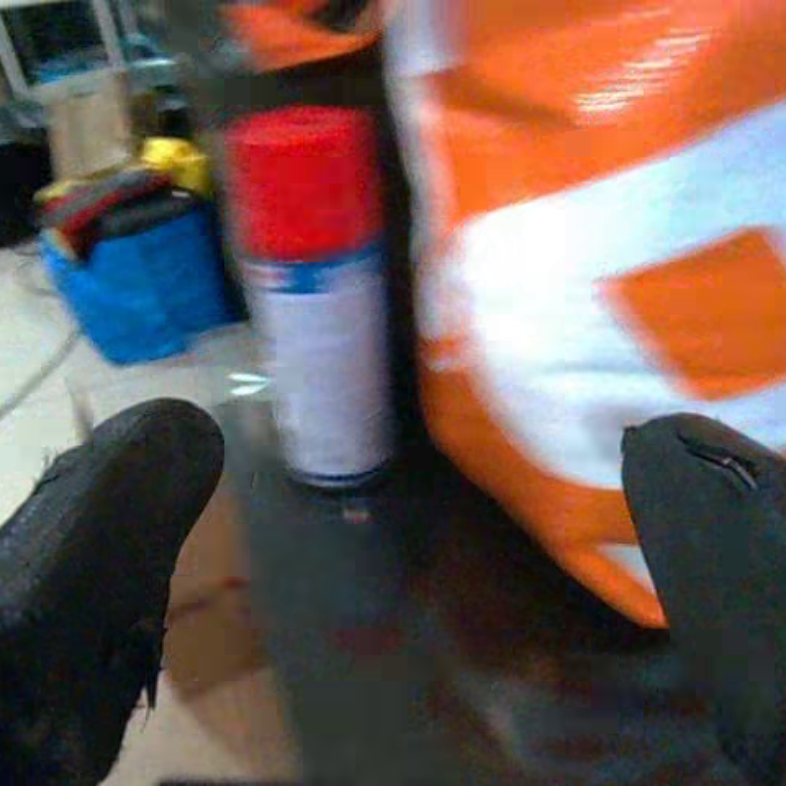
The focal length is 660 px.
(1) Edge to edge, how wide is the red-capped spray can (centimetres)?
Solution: Maybe 6.5 centimetres.
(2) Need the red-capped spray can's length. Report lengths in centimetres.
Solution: I'd guess 20.2 centimetres.
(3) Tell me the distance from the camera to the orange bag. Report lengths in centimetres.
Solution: Approximately 19.2 centimetres.
